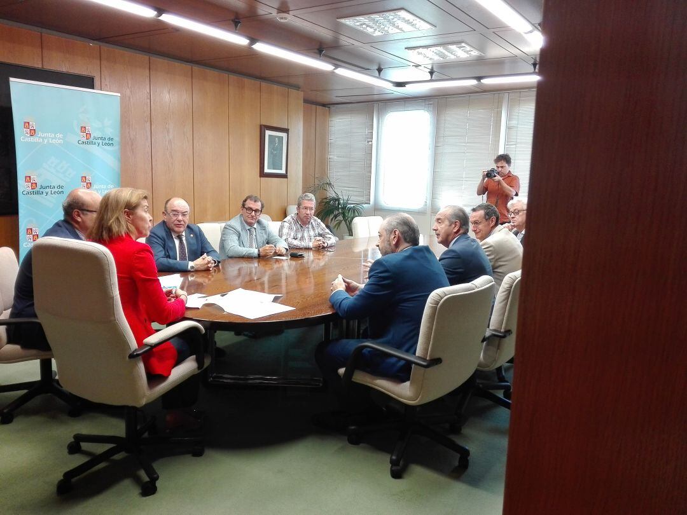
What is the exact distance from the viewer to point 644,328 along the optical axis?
0.79m

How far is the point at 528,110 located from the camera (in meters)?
7.26

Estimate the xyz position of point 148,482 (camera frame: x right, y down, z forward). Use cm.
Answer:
(-85, 99, 222)

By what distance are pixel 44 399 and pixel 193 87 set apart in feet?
13.3

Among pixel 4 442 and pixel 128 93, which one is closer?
pixel 4 442

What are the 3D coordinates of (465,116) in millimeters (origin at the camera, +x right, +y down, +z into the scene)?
(1886, -2192, 7859)

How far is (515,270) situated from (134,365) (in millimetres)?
2289

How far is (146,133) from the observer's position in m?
5.52

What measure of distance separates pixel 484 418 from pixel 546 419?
91.7 inches

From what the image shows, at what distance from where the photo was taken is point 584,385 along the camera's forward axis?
846mm

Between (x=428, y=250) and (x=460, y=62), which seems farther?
(x=460, y=62)

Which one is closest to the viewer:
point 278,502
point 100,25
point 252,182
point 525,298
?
point 525,298

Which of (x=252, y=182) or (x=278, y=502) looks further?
(x=252, y=182)

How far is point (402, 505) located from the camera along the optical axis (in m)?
2.20

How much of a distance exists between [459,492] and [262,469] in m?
0.93

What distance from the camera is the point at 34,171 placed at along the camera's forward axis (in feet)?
14.5

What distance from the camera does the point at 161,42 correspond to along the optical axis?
500cm

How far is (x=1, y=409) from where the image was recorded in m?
2.87

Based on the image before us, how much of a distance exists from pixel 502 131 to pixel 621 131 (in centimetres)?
718

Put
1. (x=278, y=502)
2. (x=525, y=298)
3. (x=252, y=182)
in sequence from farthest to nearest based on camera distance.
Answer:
(x=252, y=182) → (x=278, y=502) → (x=525, y=298)

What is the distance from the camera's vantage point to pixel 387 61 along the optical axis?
5.79m

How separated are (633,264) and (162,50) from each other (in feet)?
18.4

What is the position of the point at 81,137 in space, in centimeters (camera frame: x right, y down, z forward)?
(-245, -112, 473)
